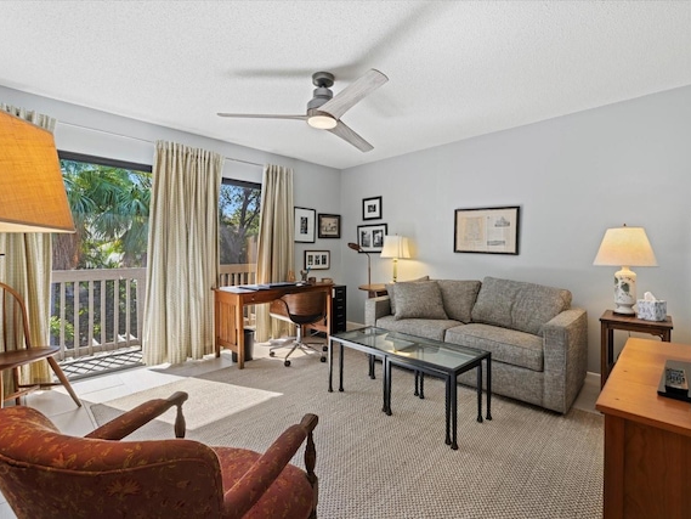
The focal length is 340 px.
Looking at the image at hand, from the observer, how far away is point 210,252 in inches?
155

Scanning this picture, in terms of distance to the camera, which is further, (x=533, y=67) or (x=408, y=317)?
(x=408, y=317)

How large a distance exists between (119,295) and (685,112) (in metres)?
5.68

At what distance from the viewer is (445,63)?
2331mm

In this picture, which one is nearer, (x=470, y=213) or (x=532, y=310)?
(x=532, y=310)

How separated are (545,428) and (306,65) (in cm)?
296

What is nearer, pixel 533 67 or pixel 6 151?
pixel 6 151

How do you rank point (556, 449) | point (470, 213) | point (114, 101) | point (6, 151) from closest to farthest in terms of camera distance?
1. point (6, 151)
2. point (556, 449)
3. point (114, 101)
4. point (470, 213)

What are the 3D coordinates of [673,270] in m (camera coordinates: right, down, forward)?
(2.62, 0.09, 2.66)

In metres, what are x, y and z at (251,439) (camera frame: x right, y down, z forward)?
(-0.59, 1.14, 2.20)

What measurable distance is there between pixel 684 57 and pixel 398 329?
9.47 feet

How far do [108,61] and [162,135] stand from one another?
1273mm

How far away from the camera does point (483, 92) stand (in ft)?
9.05

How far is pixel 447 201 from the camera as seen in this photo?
163 inches

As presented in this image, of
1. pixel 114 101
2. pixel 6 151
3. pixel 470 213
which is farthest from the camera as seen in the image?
pixel 470 213

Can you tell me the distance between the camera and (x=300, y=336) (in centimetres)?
397

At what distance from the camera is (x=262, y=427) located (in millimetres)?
2343

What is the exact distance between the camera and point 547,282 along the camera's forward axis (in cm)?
334

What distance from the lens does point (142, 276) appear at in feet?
13.7

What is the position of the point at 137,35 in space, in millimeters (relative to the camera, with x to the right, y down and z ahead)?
(-1241, -1341, 2101)

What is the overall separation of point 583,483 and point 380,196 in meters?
3.81

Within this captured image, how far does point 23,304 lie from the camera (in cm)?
259

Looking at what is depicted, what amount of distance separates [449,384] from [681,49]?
101 inches
